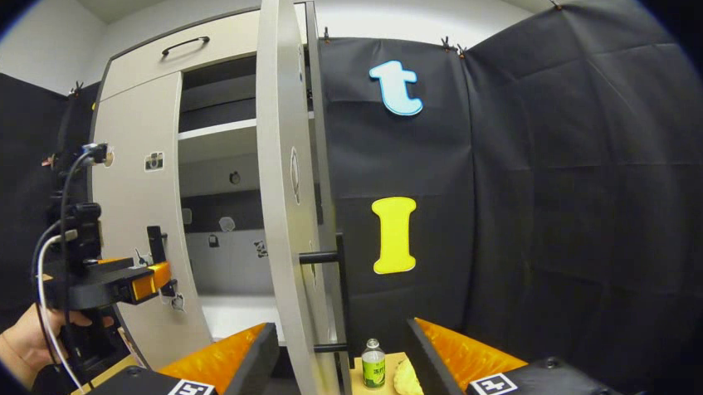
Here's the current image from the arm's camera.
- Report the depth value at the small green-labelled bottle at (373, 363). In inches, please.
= 18.7
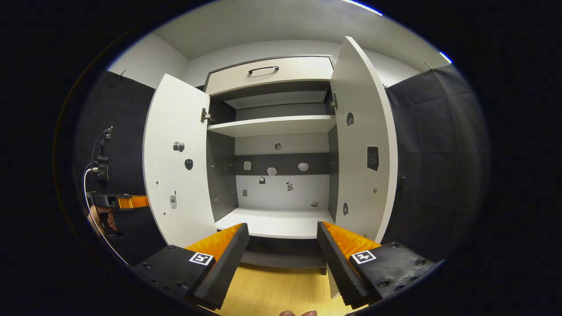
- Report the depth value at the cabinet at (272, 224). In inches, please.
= 19.6
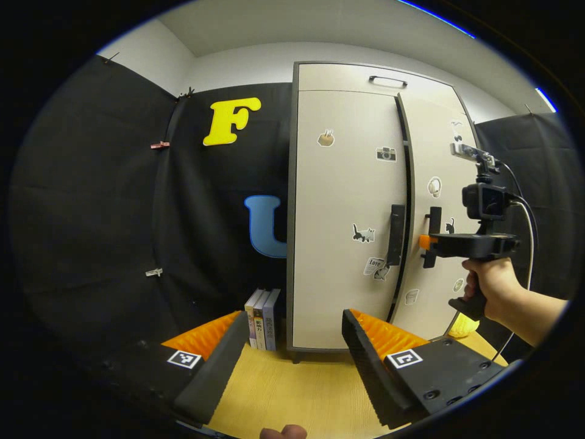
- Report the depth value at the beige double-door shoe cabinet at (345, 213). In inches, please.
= 16.4
